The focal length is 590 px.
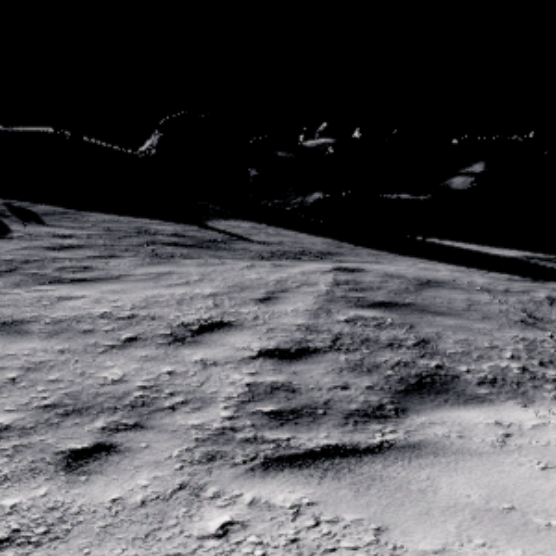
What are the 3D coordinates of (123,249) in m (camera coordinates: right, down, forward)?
(-2.89, -0.49, 10.94)

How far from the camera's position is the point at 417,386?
15.7 feet

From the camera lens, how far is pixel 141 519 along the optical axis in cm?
255

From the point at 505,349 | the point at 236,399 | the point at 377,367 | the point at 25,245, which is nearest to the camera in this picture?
the point at 236,399

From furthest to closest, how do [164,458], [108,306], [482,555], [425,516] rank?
1. [108,306]
2. [164,458]
3. [425,516]
4. [482,555]

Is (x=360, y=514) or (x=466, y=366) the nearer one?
(x=360, y=514)

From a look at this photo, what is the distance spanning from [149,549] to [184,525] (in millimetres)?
232

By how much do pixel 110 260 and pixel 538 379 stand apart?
688 centimetres

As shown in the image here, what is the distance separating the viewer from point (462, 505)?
272 centimetres

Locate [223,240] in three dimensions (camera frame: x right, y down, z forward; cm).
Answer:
(-126, -75, 1331)

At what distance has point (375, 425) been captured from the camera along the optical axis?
392cm

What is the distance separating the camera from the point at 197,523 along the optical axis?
2526mm

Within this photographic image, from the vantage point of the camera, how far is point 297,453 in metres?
3.31

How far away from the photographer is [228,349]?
17.1 feet

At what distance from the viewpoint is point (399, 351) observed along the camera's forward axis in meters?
5.61

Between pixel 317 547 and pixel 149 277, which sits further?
pixel 149 277

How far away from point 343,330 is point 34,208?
10669mm

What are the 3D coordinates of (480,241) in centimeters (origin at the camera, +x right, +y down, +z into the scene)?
(1853, -274, 6046)

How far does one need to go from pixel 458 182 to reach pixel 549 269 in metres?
57.8

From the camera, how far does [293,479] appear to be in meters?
2.97

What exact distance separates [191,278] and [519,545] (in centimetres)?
639

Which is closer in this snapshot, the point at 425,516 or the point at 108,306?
the point at 425,516

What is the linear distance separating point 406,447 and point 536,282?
10.0 metres
